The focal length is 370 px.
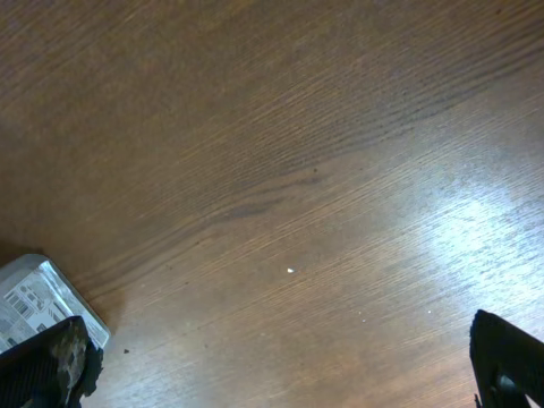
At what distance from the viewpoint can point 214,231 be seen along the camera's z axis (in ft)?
1.01

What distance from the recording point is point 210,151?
282 millimetres

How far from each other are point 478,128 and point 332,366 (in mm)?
249

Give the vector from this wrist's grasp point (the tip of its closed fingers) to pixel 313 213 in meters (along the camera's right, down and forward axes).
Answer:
(0.035, -0.027, 0.205)

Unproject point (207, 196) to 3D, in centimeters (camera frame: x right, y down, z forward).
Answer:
(-5.1, -0.6, 29.5)

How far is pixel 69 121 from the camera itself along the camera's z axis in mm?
274

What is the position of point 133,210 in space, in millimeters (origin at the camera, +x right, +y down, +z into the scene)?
(-114, 5, 300)

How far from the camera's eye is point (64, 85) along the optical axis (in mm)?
264

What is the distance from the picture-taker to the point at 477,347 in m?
0.09

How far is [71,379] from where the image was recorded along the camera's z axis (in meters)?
0.08

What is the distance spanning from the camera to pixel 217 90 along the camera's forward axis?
0.870ft

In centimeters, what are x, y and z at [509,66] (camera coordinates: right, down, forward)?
(16.7, -9.7, 25.8)

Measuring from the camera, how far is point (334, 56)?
257 millimetres

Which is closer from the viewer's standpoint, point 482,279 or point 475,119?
point 475,119

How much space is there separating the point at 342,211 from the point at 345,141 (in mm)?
57

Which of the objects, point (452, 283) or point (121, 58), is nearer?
point (121, 58)

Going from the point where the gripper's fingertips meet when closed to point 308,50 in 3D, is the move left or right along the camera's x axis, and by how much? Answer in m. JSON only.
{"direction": "right", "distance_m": 0.027}

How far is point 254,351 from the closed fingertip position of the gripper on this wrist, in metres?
0.28

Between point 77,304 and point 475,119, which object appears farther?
point 77,304

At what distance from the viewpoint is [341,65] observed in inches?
10.19

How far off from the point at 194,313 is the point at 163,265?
0.06m

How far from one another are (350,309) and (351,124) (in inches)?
6.57

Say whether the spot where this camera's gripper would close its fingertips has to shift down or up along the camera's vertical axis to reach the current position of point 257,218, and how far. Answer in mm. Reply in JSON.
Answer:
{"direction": "up", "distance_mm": 23}

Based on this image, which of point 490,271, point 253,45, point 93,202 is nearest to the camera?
point 253,45

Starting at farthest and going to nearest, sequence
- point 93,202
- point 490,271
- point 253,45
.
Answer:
point 490,271 → point 93,202 → point 253,45

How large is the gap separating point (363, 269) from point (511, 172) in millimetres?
138

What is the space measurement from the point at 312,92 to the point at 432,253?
0.17 metres
